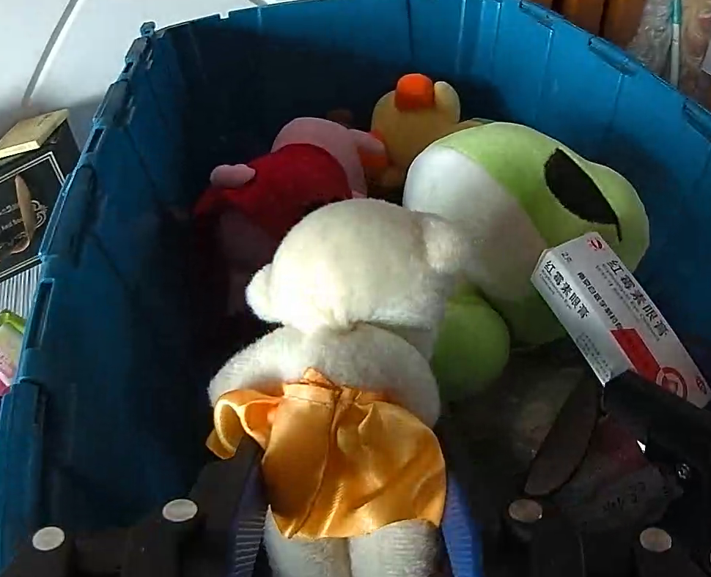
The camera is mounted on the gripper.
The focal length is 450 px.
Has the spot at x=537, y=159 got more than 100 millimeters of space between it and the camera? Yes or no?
Yes.
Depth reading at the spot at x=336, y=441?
Approximately 96 millimeters.
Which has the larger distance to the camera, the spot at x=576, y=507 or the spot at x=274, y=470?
The spot at x=576, y=507.
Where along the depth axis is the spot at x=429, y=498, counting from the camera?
Approximately 92 millimeters.
